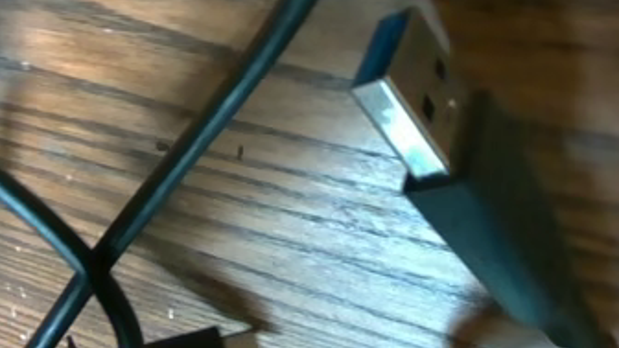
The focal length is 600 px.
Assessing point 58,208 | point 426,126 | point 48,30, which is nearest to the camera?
point 426,126

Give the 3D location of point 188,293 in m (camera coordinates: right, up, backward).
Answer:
(-0.023, -0.023, -0.113)

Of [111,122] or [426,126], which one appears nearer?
[426,126]

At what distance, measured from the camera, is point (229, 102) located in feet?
0.268

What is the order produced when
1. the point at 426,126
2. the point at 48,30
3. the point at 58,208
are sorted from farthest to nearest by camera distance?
1. the point at 58,208
2. the point at 48,30
3. the point at 426,126

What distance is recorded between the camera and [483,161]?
0.064m

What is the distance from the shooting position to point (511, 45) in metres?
0.067

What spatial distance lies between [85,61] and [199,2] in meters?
0.023

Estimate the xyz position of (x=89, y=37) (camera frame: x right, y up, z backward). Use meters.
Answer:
(-0.032, 0.020, -0.084)

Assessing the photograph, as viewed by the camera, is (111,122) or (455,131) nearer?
(455,131)

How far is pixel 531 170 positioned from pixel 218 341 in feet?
0.210

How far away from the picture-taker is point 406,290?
9.4 centimetres

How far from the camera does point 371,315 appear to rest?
0.100 metres

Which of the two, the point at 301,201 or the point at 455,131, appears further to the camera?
the point at 301,201

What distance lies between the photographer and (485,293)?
89mm

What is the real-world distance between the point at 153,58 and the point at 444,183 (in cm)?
4.5

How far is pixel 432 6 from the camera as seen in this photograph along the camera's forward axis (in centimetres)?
6.7

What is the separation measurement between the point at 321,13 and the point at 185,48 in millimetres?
21

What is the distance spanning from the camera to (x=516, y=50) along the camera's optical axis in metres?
0.067

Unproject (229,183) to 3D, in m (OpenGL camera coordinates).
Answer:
(-0.013, -0.001, -0.093)

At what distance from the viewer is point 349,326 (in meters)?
0.104

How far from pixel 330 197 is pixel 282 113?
15mm
